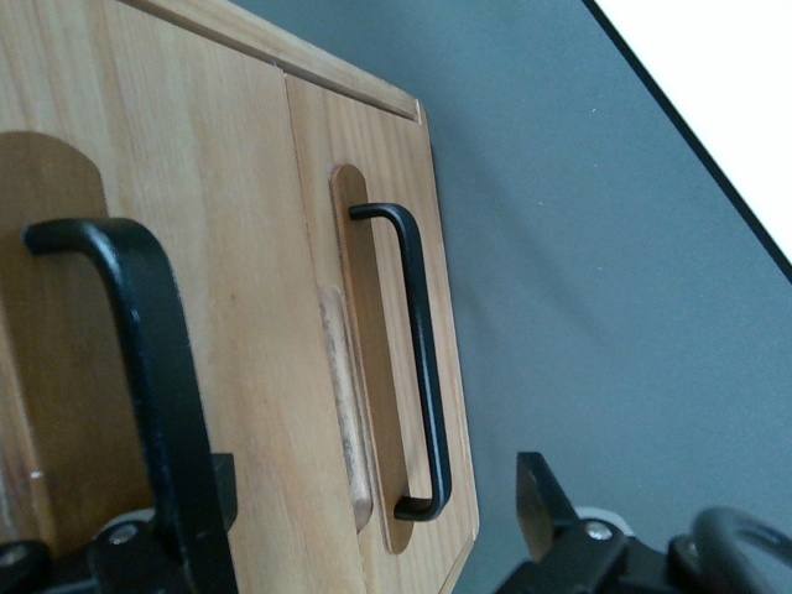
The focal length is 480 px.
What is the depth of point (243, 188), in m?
0.18
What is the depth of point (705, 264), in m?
0.29
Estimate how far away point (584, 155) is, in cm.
31.2
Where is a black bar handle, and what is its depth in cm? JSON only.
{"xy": [128, 256], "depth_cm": 9.9}
